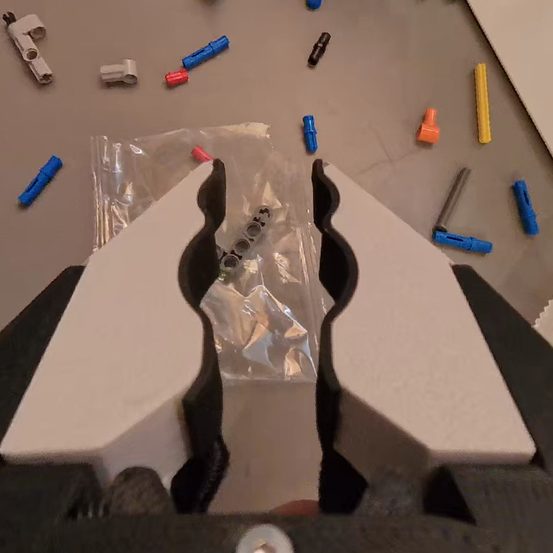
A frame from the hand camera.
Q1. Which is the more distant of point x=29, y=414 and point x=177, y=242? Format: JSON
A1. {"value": "point x=177, y=242"}

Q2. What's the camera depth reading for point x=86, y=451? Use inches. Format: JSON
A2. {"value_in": 2.6}

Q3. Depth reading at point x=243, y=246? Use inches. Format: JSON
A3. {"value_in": 7.9}

